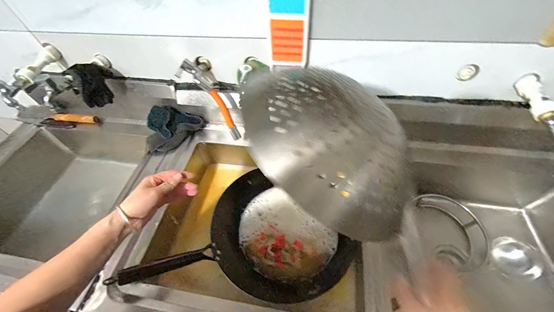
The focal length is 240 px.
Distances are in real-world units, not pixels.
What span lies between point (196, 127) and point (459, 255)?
924mm

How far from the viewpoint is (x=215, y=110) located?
792 millimetres

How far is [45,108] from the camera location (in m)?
0.896

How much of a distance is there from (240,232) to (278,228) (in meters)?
0.119

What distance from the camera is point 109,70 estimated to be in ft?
2.454

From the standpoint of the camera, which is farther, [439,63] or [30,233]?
[30,233]

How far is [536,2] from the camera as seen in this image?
0.481 m

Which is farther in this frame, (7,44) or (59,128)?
(59,128)

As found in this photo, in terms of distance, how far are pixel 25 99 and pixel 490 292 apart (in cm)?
174.0

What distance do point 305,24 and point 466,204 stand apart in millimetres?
795

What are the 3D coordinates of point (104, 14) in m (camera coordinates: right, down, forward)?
(-0.449, -0.369, 0.621)

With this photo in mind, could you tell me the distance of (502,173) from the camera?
2.492 feet

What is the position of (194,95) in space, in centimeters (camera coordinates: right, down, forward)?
(-26.5, -19.4, 76.4)

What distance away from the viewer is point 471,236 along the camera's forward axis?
28.72 inches

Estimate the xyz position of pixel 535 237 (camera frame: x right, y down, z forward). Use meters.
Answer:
(0.809, 0.254, 0.748)

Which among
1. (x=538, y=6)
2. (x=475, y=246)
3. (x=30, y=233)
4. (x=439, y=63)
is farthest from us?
(x=30, y=233)

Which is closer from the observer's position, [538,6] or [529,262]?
[538,6]

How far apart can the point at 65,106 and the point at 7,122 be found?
0.557 m

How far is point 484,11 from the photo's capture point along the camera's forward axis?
1.672ft

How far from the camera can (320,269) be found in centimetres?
66.0

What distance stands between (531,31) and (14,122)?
195.0 centimetres

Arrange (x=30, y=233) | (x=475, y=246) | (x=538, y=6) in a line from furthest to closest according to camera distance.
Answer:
(x=30, y=233) → (x=475, y=246) → (x=538, y=6)

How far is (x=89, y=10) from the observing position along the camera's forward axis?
0.612 meters
